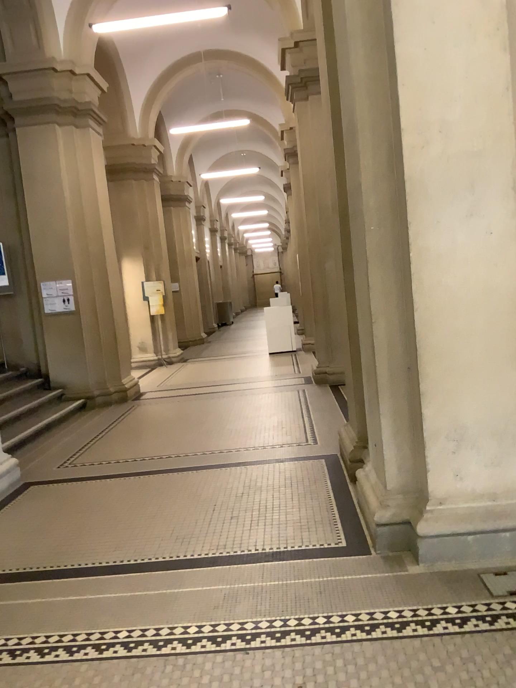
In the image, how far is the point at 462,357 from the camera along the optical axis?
2.84 metres

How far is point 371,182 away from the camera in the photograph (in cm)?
297

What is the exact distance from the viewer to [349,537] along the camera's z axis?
323 centimetres

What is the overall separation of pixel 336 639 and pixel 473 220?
1.98m

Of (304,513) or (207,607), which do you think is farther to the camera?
(304,513)

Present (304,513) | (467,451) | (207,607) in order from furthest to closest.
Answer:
(304,513)
(467,451)
(207,607)

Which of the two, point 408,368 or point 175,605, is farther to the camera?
point 408,368

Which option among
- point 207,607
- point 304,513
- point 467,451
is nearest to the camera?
point 207,607

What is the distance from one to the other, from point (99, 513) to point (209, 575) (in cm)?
136

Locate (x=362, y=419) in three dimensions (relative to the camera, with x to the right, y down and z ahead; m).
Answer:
(0.71, 0.53, 3.93)

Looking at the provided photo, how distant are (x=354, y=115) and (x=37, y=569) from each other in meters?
3.01

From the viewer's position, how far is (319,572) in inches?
113

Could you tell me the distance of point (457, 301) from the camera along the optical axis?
2.81 m

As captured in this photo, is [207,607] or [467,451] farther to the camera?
[467,451]

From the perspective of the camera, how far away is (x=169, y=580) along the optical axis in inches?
116

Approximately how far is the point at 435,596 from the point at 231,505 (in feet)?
5.42

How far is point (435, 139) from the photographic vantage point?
2738 millimetres

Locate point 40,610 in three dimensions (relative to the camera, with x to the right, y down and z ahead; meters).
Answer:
(-1.06, 1.30, 2.79)

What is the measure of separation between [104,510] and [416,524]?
2.23m

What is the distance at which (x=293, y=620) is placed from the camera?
2.48 metres

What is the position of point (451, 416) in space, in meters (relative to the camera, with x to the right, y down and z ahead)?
(0.96, 0.37, 2.87)

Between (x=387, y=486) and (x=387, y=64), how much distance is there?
215 cm

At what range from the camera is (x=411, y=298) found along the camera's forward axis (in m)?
2.90
